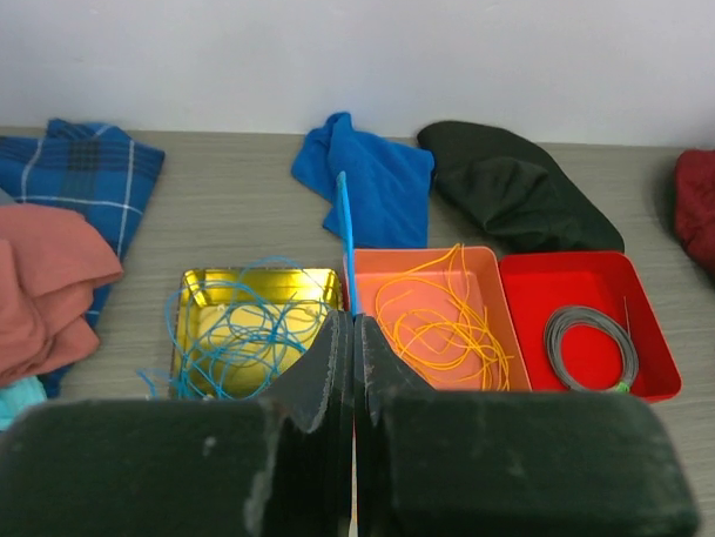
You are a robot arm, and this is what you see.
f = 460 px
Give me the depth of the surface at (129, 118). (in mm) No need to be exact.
Around 611 mm.
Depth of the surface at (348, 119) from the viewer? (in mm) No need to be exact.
Maybe 620 mm.
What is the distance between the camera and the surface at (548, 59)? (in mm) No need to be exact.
586 mm from the camera.
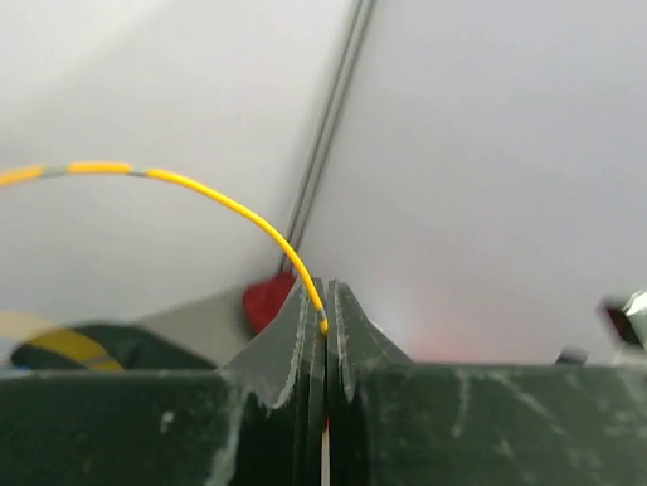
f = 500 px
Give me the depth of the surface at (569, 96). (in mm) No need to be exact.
Around 673 mm.
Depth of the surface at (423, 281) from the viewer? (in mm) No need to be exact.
Maybe 900 mm.
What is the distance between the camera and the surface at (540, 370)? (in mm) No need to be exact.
35 mm from the camera.
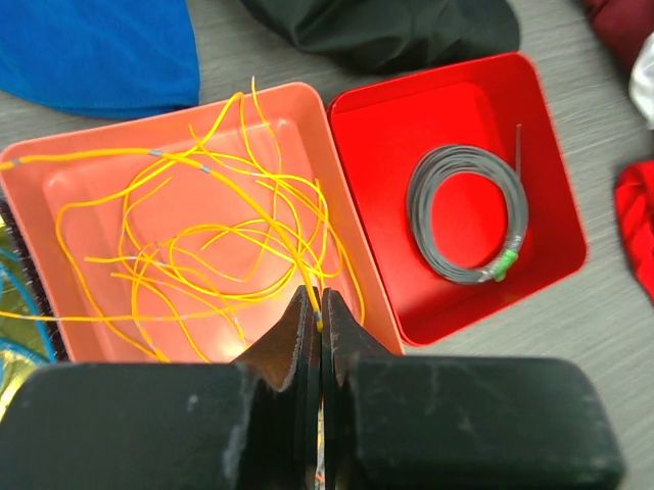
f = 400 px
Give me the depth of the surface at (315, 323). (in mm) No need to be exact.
Around 104 mm.
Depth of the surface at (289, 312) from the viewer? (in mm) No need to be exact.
Maybe 111 mm.
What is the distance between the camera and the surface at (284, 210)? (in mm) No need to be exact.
306 mm from the camera.
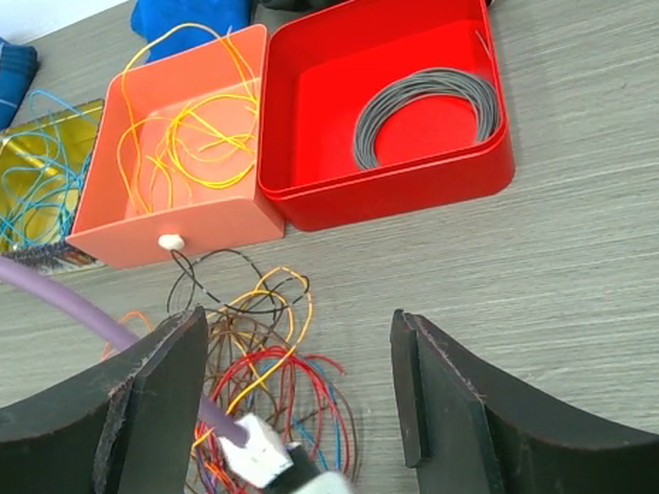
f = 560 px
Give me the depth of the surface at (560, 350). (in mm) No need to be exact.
Around 345 mm.
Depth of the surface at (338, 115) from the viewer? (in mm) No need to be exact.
Maybe 501 mm.
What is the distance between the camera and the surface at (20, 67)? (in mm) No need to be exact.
734 mm from the camera.
